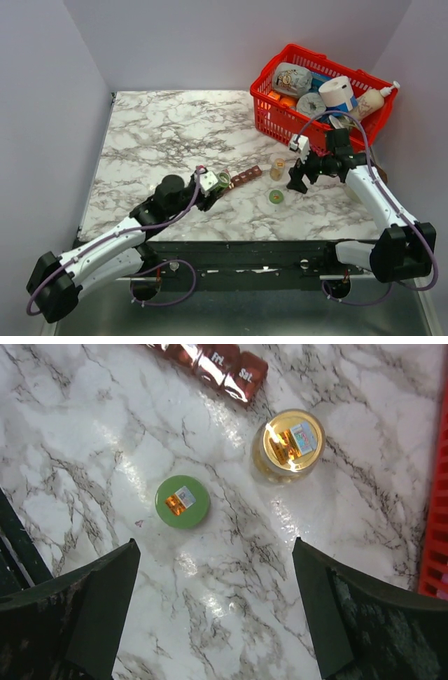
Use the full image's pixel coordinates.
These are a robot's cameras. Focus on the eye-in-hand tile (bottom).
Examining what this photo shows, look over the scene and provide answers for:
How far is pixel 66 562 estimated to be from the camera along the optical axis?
279 millimetres

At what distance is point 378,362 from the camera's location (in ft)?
0.828

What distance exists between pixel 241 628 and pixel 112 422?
241 mm

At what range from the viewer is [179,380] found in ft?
0.862

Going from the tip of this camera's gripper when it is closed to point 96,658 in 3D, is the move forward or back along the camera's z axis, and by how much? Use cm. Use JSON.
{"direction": "back", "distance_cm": 4.8}

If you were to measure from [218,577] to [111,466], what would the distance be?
0.152 metres

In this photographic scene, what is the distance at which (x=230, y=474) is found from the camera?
0.265m

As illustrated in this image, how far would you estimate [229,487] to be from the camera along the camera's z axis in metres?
0.266

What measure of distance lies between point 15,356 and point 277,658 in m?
0.396

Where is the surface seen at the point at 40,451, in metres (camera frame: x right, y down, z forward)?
(-0.187, -0.062, 0.274)

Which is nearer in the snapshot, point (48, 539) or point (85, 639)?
point (85, 639)

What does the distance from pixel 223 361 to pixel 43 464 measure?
203mm

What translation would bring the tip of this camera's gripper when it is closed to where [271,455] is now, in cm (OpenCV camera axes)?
(3.4, -5.5, 2.1)

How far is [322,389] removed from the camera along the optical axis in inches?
10.10

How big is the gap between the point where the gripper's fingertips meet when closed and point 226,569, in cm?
12.7

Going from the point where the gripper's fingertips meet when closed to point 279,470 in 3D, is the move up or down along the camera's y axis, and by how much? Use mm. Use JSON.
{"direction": "up", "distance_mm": 47}

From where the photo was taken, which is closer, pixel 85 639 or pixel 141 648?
pixel 85 639

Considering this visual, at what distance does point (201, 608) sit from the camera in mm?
274

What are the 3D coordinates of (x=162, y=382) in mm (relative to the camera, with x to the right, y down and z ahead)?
(-61, -127, 264)

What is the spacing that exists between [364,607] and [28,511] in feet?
1.035

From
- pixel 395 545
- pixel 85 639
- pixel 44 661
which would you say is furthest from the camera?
pixel 395 545

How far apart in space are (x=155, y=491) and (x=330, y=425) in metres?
0.180

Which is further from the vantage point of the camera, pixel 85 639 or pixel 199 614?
pixel 199 614

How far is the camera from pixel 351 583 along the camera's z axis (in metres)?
0.086

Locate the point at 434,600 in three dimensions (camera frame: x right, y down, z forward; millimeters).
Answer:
(53, 22, 69)

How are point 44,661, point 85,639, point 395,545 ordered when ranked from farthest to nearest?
point 395,545 > point 85,639 > point 44,661

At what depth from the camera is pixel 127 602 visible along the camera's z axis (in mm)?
134
